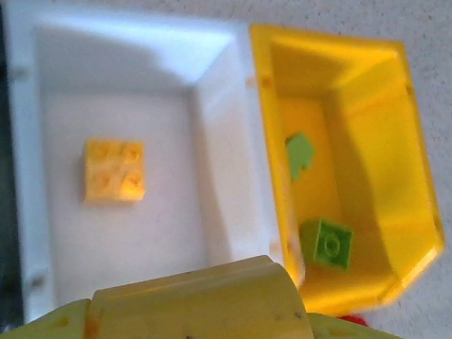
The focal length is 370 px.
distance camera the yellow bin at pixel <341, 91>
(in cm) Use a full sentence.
Seen from the camera, the yellow bin at pixel <341, 91> lies at a depth of 28.5 centimeters.

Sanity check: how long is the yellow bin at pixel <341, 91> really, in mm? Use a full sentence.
The overall length of the yellow bin at pixel <341, 91> works out to 185 millimeters.

